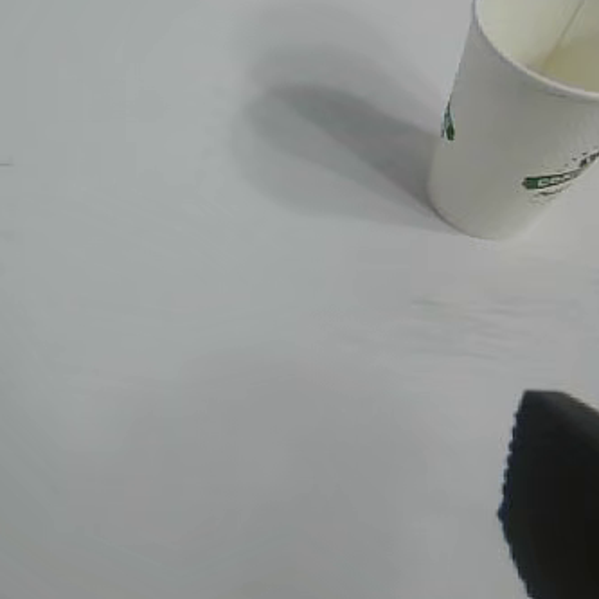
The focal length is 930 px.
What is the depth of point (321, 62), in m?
0.554
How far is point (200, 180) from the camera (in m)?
0.485
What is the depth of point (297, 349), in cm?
42.6
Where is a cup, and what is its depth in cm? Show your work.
Location: (567, 53)
Edges: (470, 29), (598, 155)
Apparent span = sqrt((598 - 470)^2 + (155 - 29)^2) = 180 px
Real span: about 8.1 cm
Depth = focal length * real span / apparent span = 930 * 8.1 / 180 = 41.9 cm
